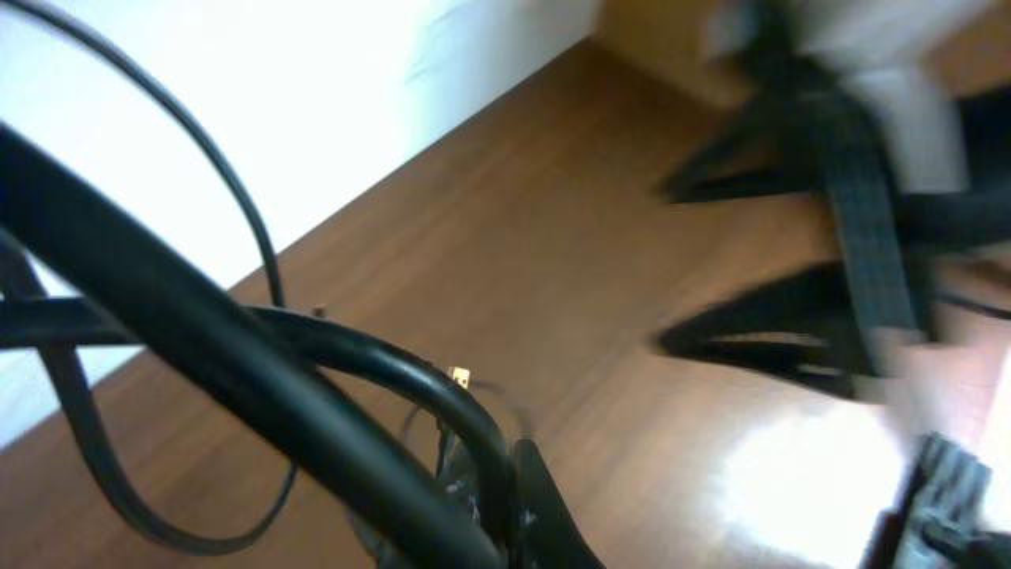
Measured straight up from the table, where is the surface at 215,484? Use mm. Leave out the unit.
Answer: 0
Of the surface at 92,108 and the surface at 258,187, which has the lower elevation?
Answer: surface at 258,187
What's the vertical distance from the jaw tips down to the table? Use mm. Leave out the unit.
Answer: 459
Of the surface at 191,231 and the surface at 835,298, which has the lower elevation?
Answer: surface at 191,231
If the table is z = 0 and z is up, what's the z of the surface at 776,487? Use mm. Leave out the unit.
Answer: 0
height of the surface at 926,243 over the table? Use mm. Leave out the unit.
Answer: 437
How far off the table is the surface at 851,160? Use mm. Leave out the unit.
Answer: 446
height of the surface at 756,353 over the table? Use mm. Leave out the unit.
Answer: 382
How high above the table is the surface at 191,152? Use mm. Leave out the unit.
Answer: 199
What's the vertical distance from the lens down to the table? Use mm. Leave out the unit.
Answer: 557
